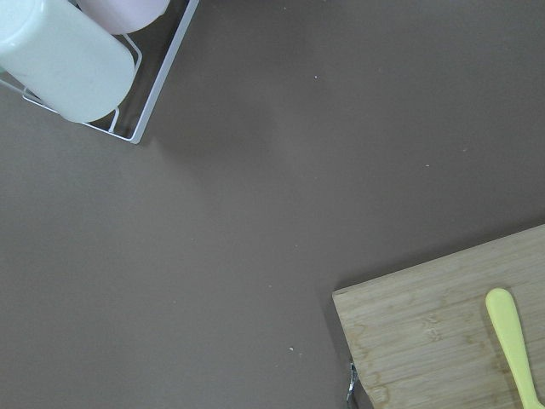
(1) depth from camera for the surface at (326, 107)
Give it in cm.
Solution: Looks like 37.3 cm.
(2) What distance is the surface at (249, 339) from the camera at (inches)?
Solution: That's 14.3 in.
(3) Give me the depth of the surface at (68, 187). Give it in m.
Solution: Roughly 0.397 m.
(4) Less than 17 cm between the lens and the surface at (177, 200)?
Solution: no
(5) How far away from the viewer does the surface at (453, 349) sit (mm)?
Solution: It's about 327 mm away.
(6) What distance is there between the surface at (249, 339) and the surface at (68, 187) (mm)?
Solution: Approximately 233 mm.
